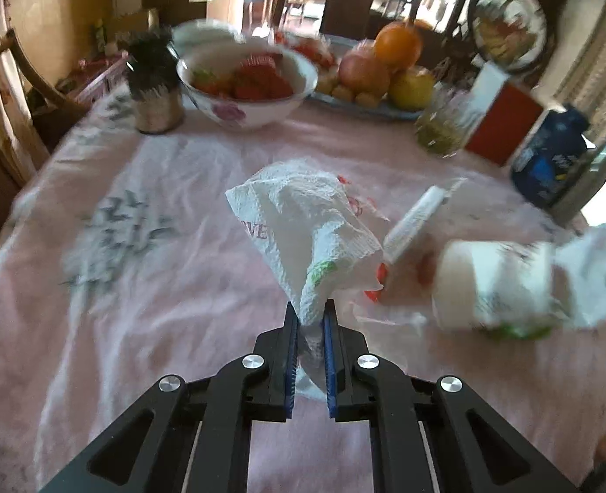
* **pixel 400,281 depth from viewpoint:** 203 mm
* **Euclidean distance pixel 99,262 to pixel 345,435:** 213 mm
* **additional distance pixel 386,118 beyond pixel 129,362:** 195 mm
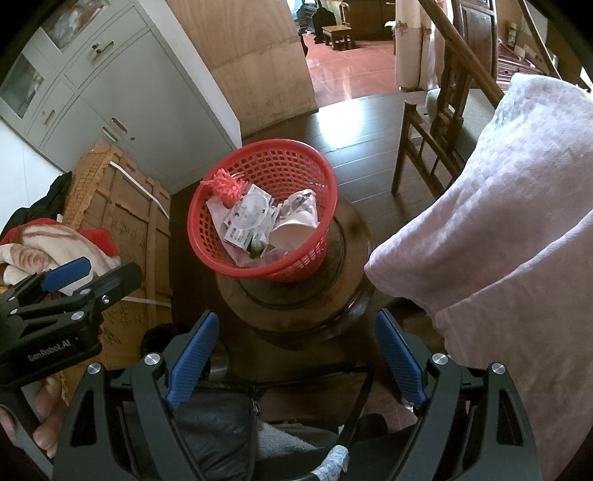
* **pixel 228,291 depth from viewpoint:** 441 mm
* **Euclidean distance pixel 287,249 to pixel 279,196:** 112 mm
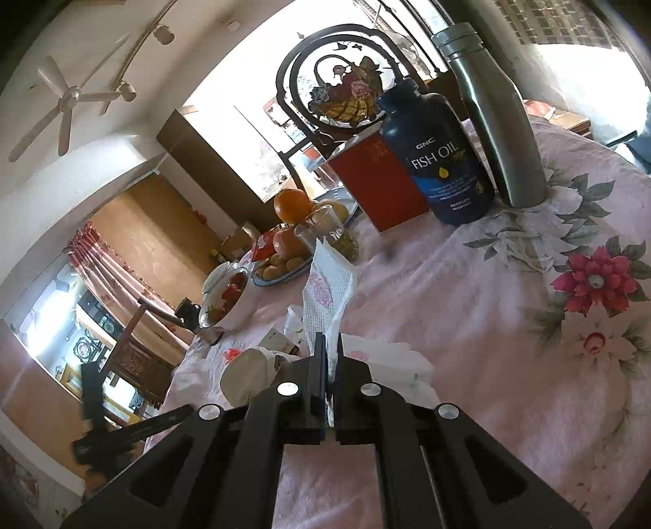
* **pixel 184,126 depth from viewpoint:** 1787 mm
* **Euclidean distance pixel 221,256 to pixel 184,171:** 980 mm
